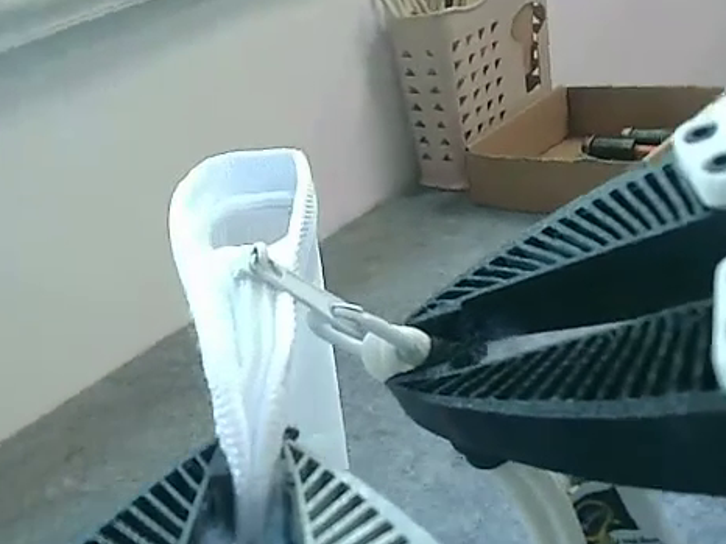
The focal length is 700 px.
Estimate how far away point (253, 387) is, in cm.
13.1
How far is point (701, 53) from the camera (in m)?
1.01
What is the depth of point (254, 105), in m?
0.65
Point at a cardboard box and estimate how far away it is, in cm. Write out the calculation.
Position in the image: (507, 166)
Endpoints: (471, 196), (666, 87)
Span in pixels = √((666 - 471)² + (196 - 87)²) = 223 px
Real span ≈ 22.9 cm
Distance = focal length · real span / span in pixels = 700 · 22.9 / 223 = 71.9 cm
